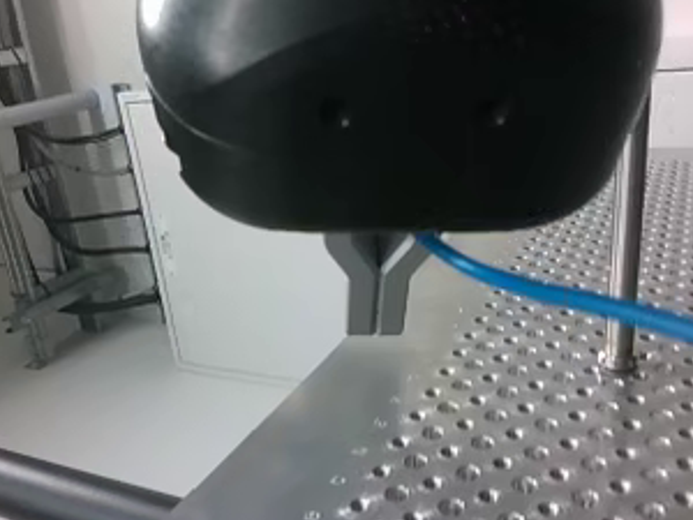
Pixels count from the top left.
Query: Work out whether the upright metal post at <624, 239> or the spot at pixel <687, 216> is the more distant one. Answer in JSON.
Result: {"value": "spot at pixel <687, 216>"}
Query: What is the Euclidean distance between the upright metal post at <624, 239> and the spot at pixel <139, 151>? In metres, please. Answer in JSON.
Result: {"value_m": 1.45}
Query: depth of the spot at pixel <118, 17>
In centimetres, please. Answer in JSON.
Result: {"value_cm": 181}
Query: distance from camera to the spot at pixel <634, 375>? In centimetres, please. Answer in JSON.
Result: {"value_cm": 31}
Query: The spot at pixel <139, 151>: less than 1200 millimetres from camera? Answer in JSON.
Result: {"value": false}
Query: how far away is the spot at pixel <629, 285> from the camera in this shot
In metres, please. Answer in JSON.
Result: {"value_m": 0.31}
